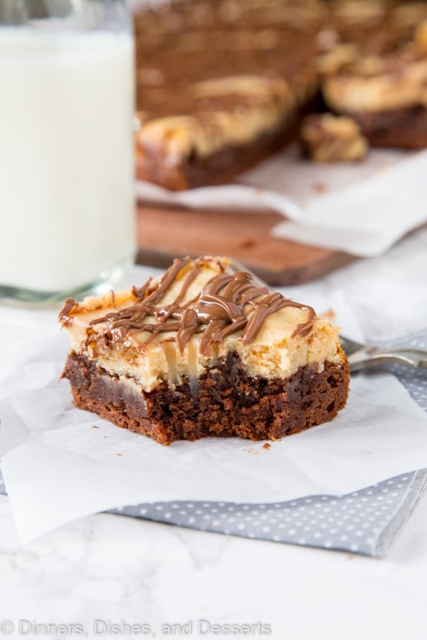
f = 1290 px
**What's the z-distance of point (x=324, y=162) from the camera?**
Around 0.517 m.

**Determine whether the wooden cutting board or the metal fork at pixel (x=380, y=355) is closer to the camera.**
The metal fork.

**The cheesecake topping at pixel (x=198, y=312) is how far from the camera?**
About 0.306 m from the camera.

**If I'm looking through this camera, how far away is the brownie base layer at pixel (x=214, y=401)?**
Approximately 0.304 m.

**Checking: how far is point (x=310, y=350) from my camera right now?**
Point (x=310, y=350) sits about 0.302 m away.

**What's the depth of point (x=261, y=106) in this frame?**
0.517 m from the camera.

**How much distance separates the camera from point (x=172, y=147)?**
I'd say 0.468 m.

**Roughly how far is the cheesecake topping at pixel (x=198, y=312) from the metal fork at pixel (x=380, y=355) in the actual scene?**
It comes to 0.051 m.

